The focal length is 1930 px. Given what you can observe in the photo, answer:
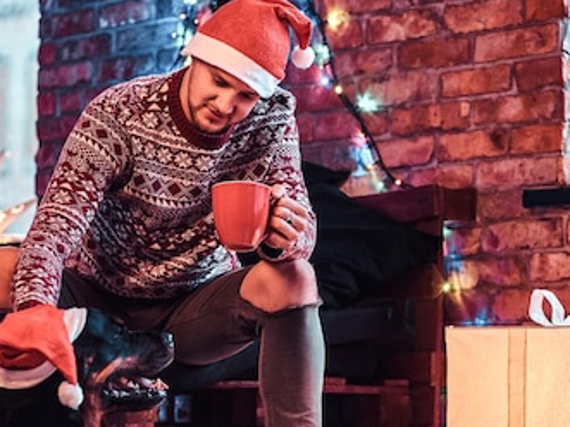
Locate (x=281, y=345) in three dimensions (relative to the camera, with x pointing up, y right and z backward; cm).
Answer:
(-24, -1, -358)

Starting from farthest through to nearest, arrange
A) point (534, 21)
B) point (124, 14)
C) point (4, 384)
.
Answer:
1. point (124, 14)
2. point (534, 21)
3. point (4, 384)

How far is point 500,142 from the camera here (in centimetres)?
446

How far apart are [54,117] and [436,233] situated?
1523 millimetres

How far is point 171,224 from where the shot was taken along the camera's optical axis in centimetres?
374

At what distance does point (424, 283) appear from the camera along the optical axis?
15.0 ft

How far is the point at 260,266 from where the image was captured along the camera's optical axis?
3.60 m

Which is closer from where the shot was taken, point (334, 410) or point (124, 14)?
point (334, 410)

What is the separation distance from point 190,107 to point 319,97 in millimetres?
1271

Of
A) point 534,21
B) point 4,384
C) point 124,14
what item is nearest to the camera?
point 4,384

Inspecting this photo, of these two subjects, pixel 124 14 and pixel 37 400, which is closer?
pixel 37 400

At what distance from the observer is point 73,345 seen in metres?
3.21

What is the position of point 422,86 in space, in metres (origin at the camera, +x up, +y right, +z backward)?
(0.30, 0.33, -4.64)

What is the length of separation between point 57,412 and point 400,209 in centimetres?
156

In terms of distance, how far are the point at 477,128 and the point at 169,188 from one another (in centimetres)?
109

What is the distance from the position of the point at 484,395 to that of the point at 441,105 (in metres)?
1.25

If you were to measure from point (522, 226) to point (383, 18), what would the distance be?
0.67 meters

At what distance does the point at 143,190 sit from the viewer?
367 centimetres

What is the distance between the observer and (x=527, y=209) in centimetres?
441

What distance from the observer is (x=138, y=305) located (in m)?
3.82

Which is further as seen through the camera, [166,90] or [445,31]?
[445,31]

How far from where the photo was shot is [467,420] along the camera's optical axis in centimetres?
350

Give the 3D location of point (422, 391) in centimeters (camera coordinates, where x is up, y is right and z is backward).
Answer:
(-42, 32, -451)
